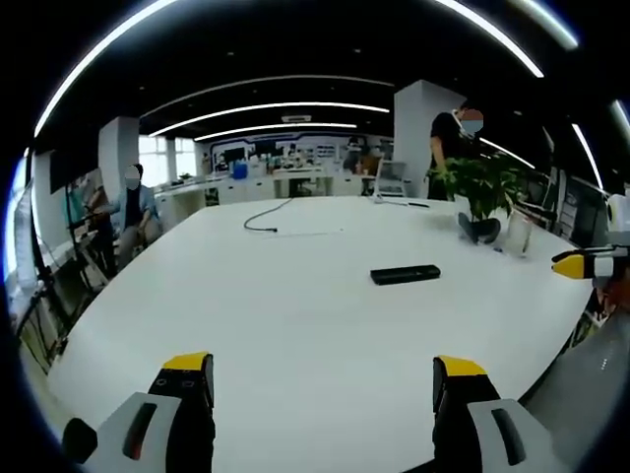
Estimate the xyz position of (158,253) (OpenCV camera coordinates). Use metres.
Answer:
(-0.518, 0.006, 0.499)

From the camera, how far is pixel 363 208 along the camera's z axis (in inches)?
34.93

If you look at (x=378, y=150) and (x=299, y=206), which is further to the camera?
(x=378, y=150)

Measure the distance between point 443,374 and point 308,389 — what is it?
16.2 cm

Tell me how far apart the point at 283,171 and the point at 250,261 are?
2726 millimetres

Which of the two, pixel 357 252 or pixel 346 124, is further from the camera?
pixel 346 124

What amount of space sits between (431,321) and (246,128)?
571.2cm

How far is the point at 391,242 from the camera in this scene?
54.7 cm

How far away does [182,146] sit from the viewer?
388.8 cm

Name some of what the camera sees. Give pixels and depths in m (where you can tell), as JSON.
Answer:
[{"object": "seated person", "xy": [134, 211]}, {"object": "white table", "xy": [295, 325], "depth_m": 0.281}, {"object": "black cable", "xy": [258, 229]}, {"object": "black remote control", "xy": [405, 275], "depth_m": 0.376}]

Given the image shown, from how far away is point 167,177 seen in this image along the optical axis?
137.16 inches

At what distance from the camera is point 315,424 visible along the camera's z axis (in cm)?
14.9

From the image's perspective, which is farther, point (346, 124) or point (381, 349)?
point (346, 124)

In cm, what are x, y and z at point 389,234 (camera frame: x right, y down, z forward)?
(19.3, -5.3, 60.6)

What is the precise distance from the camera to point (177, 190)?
7.876 feet

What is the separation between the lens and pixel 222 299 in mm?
328

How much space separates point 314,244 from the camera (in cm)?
53.6

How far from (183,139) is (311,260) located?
5.780 m
